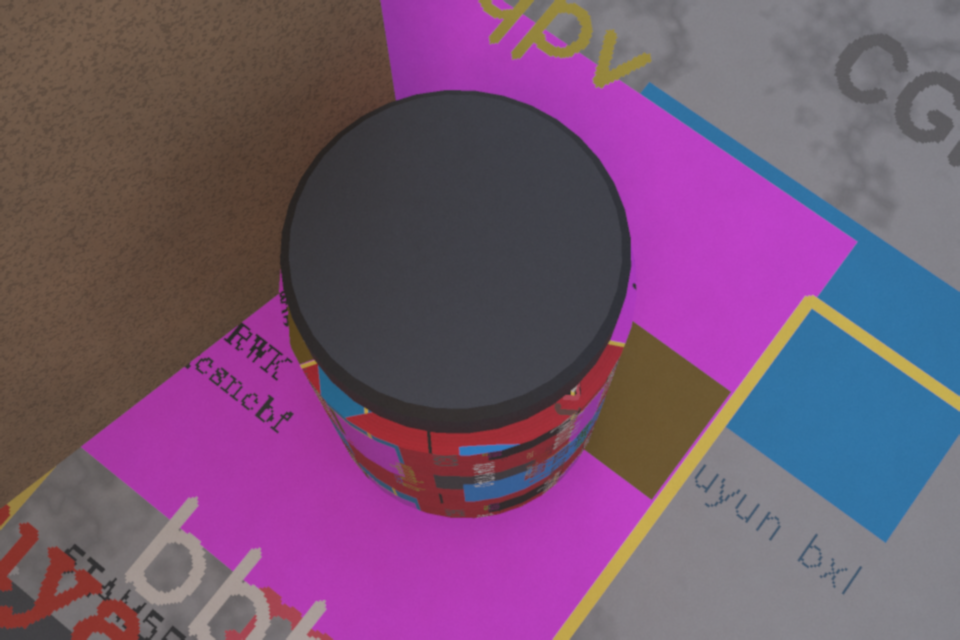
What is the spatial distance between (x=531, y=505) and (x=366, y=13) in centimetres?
14.2

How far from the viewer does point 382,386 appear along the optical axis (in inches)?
9.42

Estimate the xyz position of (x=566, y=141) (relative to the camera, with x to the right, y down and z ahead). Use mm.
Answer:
(17, -35, 253)

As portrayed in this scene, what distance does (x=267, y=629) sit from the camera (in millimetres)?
339

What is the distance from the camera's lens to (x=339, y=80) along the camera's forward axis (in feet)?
0.94

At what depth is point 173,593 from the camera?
342 millimetres

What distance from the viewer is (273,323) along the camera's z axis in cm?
36.3

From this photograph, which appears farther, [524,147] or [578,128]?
[578,128]

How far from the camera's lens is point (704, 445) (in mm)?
352

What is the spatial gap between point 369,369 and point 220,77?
0.07 m

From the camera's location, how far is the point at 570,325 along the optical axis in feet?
0.80

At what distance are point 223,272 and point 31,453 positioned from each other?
69 mm

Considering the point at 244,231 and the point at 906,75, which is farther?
the point at 906,75

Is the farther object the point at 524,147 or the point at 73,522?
the point at 73,522

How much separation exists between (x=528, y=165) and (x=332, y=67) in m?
0.06

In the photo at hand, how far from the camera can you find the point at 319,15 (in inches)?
10.23

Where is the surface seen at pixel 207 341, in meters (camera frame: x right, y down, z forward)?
(-0.075, 0.006, 0.357)
